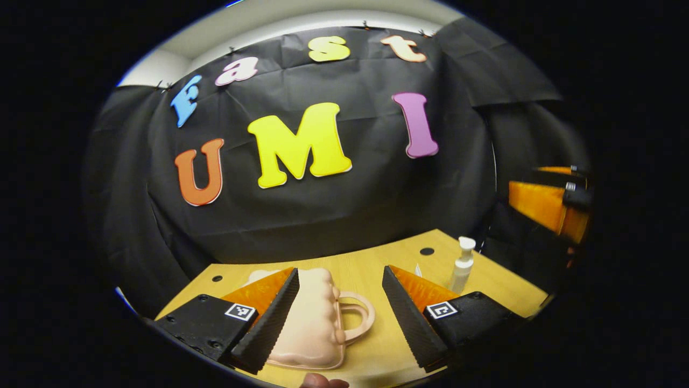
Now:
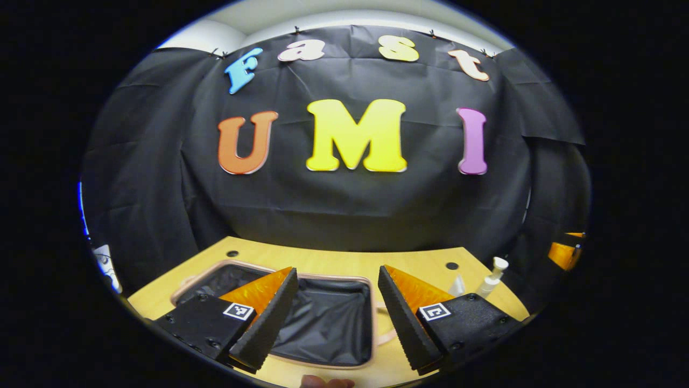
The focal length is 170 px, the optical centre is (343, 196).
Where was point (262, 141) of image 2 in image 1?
[216, 169]
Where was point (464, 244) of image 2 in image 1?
[437, 226]
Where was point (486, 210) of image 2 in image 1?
[450, 189]
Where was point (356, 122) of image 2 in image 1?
[294, 132]
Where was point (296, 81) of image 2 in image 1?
[234, 103]
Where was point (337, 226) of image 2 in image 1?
[302, 235]
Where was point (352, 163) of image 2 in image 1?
[299, 173]
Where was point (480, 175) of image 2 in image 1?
[433, 156]
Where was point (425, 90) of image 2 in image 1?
[359, 84]
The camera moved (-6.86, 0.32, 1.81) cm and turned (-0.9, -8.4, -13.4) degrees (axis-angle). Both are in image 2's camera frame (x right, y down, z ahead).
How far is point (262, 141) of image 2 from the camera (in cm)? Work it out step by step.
Match in image 1: (216, 169)
Lens distortion: too large to triangulate
Estimated depth ≈ 54.9 cm
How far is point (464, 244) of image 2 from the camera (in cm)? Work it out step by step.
Match in image 1: (437, 226)
Lens distortion: too large to triangulate
Estimated depth ≈ 55.3 cm
